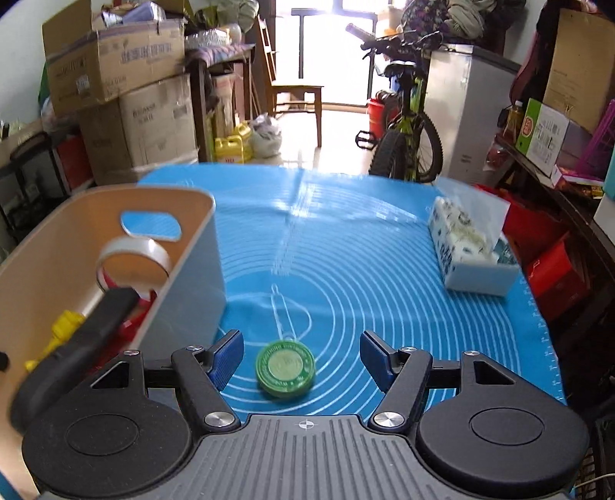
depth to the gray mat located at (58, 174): not in the image
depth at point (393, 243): 14 in
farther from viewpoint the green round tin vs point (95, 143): point (95, 143)
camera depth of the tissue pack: 11 in
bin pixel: (192, 277)
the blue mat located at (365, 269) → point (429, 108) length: 65 in
